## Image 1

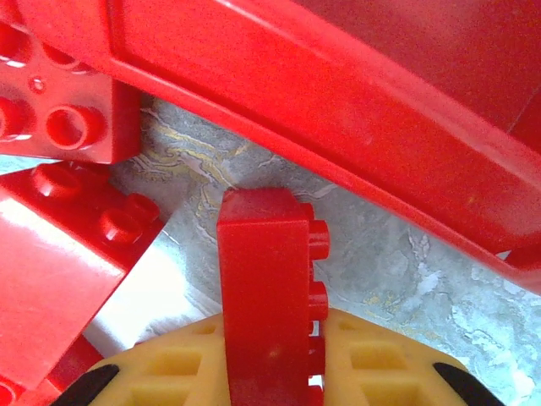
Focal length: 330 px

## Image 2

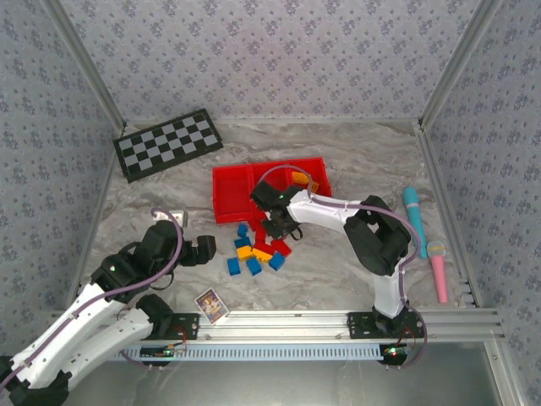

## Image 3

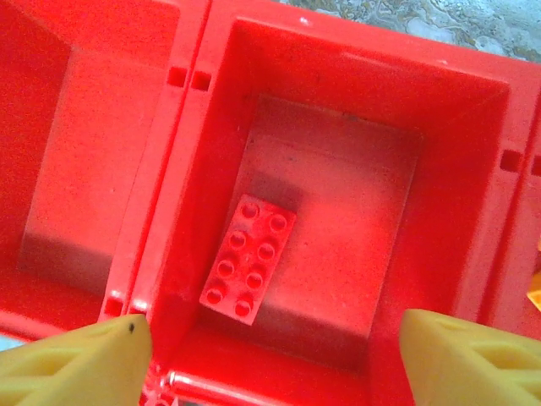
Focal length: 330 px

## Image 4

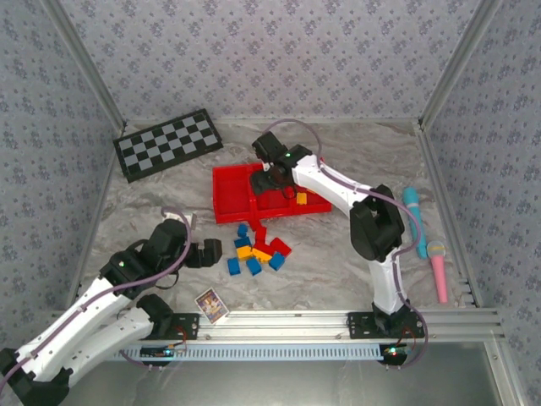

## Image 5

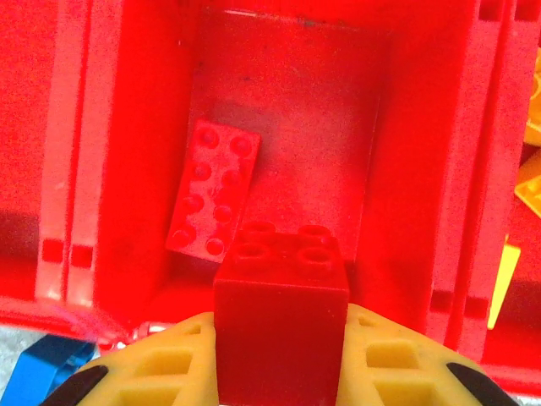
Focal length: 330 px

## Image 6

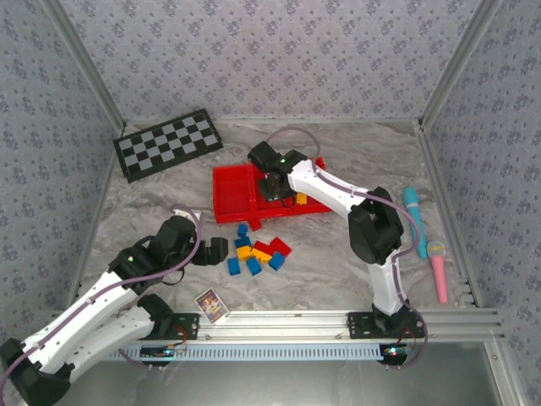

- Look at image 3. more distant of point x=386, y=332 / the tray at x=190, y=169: Point x=386, y=332.
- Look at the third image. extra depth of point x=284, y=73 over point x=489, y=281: 0.042 meters.
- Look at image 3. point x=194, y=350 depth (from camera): 0.170 meters.
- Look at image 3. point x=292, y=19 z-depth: 0.116 meters.
